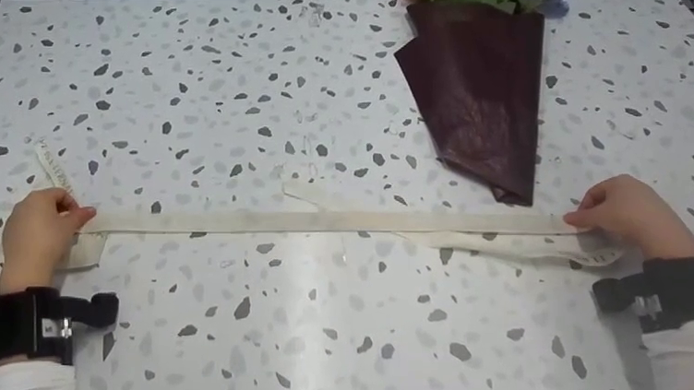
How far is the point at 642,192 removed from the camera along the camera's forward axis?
0.538 metres

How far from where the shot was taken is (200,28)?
27.42 inches

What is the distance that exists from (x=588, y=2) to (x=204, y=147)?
0.656 meters

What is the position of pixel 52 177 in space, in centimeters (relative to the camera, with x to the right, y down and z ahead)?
(-35.4, -1.9, 54.0)

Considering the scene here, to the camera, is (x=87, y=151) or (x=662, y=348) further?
(x=87, y=151)

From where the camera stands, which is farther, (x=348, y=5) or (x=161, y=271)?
(x=348, y=5)

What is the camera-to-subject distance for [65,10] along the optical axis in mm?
684

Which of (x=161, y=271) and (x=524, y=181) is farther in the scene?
(x=524, y=181)

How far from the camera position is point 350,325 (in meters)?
0.509

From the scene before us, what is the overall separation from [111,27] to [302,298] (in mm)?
503

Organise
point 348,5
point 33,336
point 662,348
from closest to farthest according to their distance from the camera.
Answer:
point 33,336 → point 662,348 → point 348,5

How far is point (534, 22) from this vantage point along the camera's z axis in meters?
0.740

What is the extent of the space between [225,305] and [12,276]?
203mm

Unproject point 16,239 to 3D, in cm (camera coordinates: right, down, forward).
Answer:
(-32.3, 4.5, 44.0)

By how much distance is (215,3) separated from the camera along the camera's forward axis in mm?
725

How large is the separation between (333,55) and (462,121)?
0.675 feet

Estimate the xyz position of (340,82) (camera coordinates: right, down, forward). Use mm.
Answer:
(-10, -158, 673)

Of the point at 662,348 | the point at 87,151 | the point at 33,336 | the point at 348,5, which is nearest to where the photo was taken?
the point at 33,336

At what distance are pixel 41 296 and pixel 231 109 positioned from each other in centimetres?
32.1

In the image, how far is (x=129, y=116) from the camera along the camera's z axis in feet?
1.970

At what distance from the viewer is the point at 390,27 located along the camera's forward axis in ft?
2.425

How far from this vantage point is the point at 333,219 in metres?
0.567

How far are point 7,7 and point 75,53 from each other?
0.167 m
